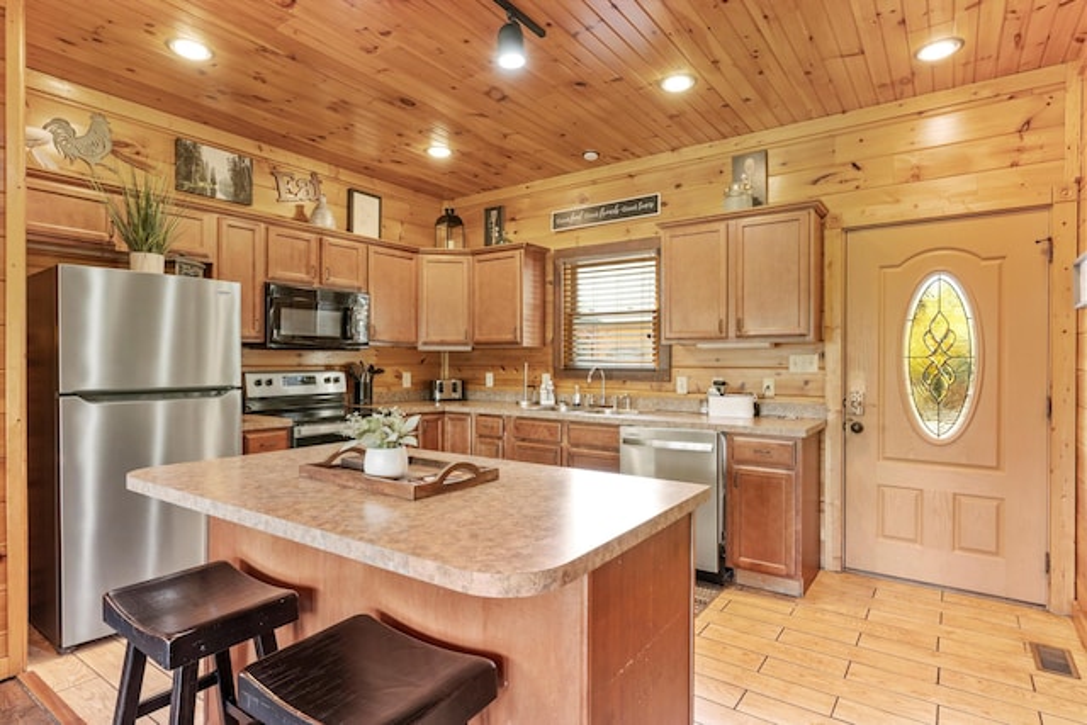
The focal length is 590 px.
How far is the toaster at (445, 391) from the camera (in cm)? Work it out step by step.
Endpoints: (430, 391), (464, 391)
Physical span: about 29.3 cm
Apparent span = 464 - 430 = 34 px
Depth = focal length * physical span / apparent span = 590 * 29.3 / 34 = 508.4 cm
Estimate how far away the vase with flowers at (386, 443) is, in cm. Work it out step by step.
Endpoints: (345, 445), (417, 445)
Physical span: about 21.4 cm
Apparent span = 417 - 345 = 72 px
Depth = focal length * physical span / apparent span = 590 * 21.4 / 72 = 175.4 cm
